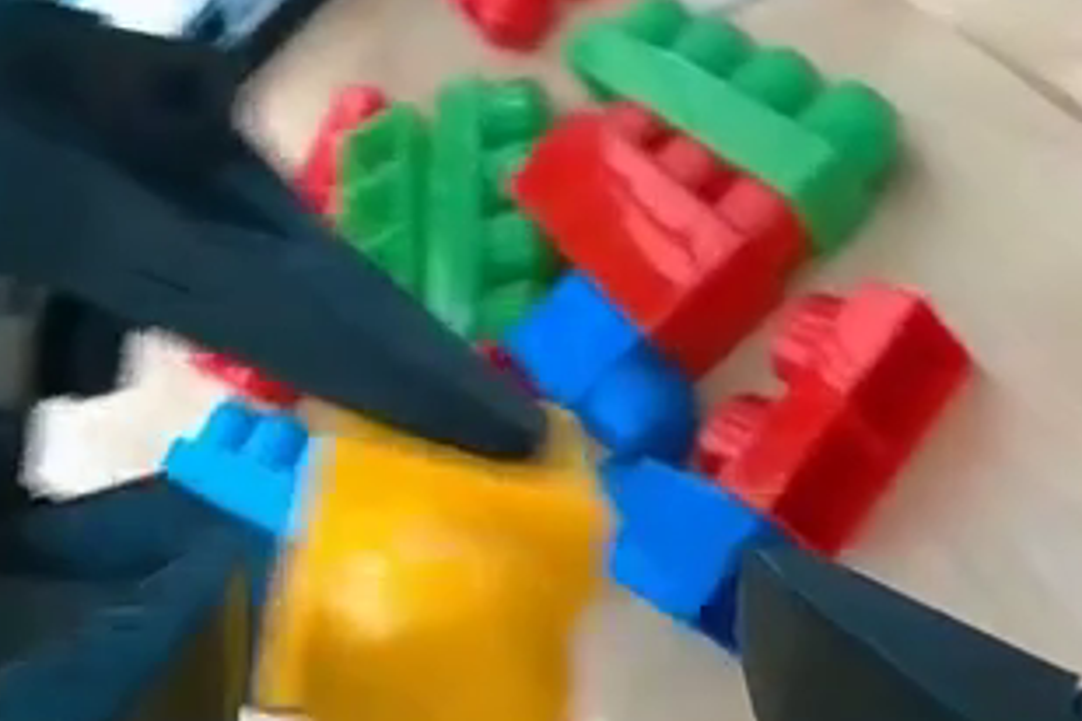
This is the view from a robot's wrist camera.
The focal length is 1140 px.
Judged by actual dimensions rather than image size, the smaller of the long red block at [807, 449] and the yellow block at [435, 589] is the yellow block.
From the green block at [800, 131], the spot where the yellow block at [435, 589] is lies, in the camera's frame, 10.8 centimetres left, 9.4 centimetres down and 21.0 centimetres back.
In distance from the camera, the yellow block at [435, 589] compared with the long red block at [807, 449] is closer.
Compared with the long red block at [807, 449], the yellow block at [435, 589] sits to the left in the photo.
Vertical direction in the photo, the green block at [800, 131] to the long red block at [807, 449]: down.
